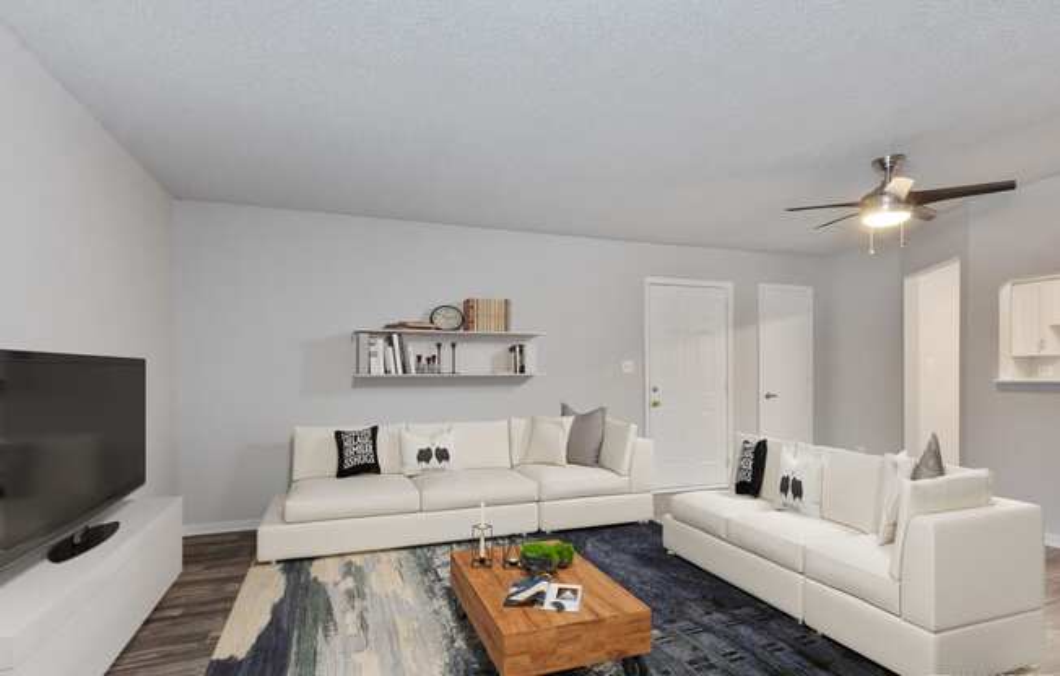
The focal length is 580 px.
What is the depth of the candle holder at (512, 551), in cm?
287.7
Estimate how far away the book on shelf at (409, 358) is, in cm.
477.0
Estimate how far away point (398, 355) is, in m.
4.707
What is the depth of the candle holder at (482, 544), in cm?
287.9
